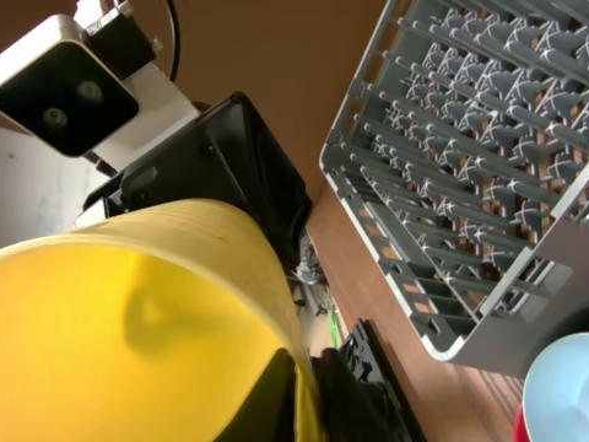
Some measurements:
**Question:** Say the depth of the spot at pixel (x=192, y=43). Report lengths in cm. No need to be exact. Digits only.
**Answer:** 69

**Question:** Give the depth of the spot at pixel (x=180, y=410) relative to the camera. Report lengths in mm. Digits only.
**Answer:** 120

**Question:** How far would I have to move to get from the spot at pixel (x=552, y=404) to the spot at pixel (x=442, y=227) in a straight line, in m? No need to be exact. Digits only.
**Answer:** 0.22

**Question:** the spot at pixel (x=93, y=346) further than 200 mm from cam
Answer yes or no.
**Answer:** No.

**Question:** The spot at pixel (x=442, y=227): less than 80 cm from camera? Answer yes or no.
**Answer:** Yes.

